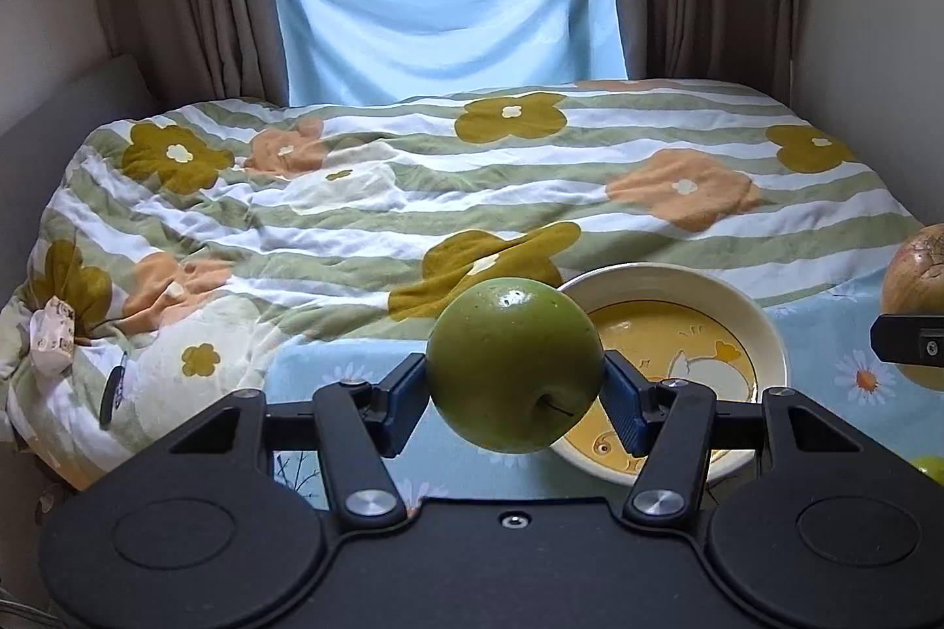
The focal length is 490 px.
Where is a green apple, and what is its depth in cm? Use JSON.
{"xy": [513, 354], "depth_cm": 12.3}
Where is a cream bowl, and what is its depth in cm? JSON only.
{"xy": [644, 307], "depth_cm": 40.1}
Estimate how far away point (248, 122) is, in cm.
127.2
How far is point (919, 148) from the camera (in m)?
0.810
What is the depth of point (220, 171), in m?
1.055
